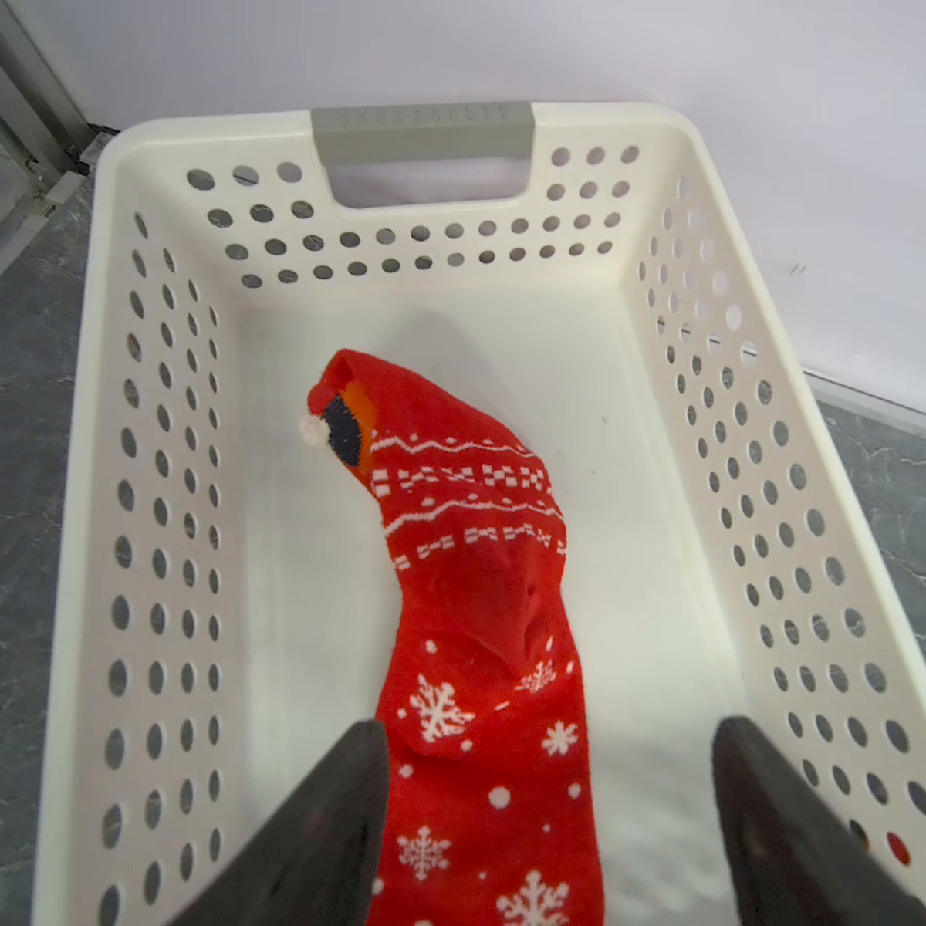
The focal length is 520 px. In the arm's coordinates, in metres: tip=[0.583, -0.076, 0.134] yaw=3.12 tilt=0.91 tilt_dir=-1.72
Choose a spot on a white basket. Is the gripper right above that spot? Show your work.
White basket: pixel (96, 400)
Going straight down, the gripper lands at: (498, 734)
Error right in the picture ≈ -0.114 m
Error up in the picture ≈ 0.076 m
Picture right, in the arm's axes = (cos(yaw), sin(yaw)) = (cos(3.12), sin(3.12)) = (-1.000, 0.022)
Picture up, in the arm's axes = (-sin(yaw), cos(yaw)) = (-0.022, -1.000)
Move = error right × picture right + error up × picture up = -0.114 × (-1.000, 0.022) + 0.076 × (-0.022, -1.000) = (0.112, -0.079) m
Goal = tip + move = (0.583, -0.076) + (0.112, -0.079) = (0.695, -0.155) m
Length of the move = √(0.112² + (-0.079)²) = 0.137 m
Lined up (within 0.02 m)? 0.137 ≥ 0.02, so no
